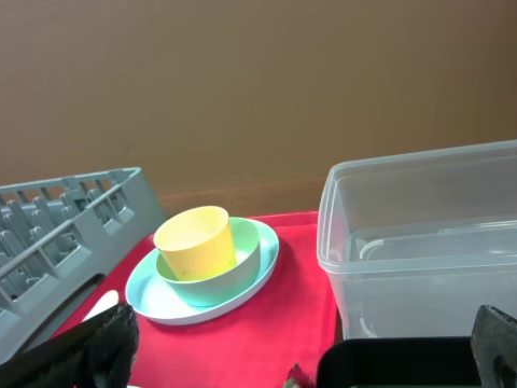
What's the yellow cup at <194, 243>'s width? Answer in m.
Around 0.066 meters.
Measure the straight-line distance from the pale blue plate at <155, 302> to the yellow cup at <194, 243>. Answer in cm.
Around 10.5 centimeters.
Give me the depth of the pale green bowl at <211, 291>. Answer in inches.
Around 13.6 inches.
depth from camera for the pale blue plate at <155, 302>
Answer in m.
Around 0.389 meters.
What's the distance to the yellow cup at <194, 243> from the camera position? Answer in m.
Around 0.341 meters.
